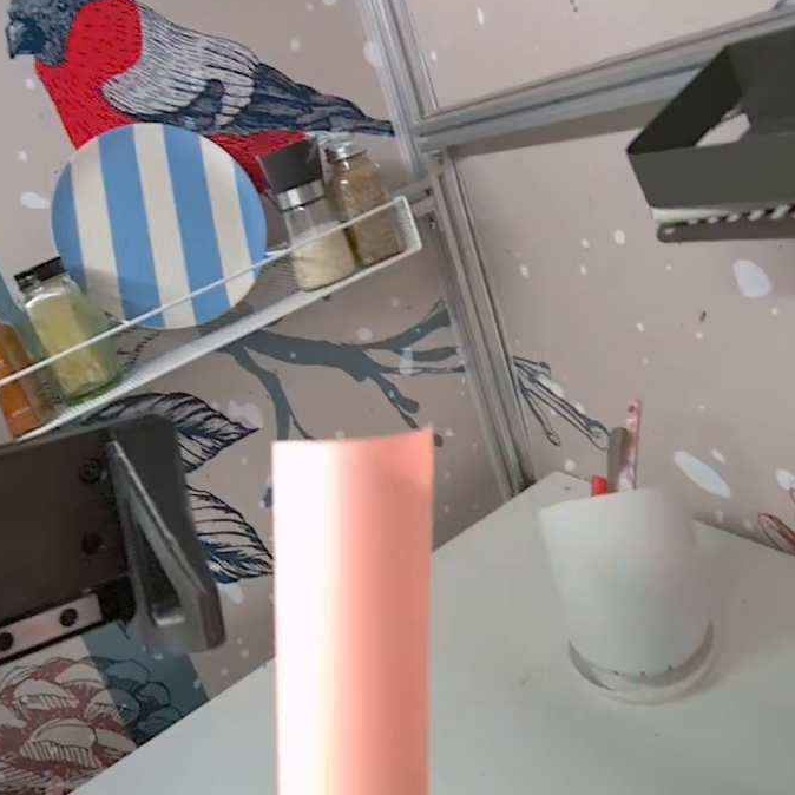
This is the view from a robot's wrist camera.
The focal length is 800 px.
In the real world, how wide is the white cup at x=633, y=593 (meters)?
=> I'd say 0.104 m.
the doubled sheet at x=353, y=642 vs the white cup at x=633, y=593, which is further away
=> the white cup
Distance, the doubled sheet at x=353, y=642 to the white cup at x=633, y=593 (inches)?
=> They're about 21.6 in apart.
